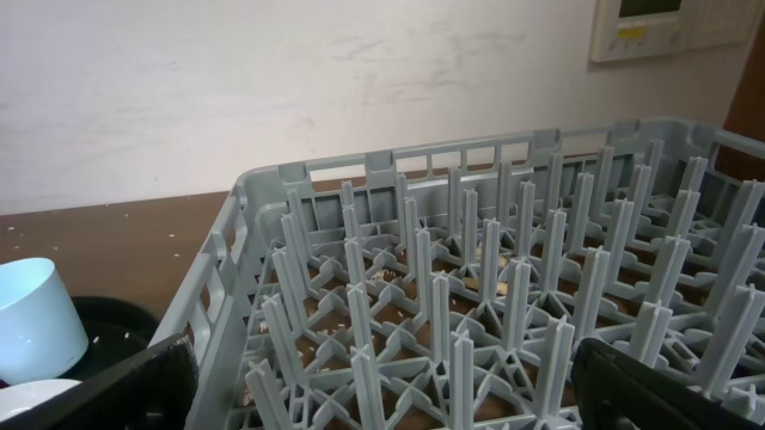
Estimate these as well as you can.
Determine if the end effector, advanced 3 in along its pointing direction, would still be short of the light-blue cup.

Yep

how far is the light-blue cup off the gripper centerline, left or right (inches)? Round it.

left 10

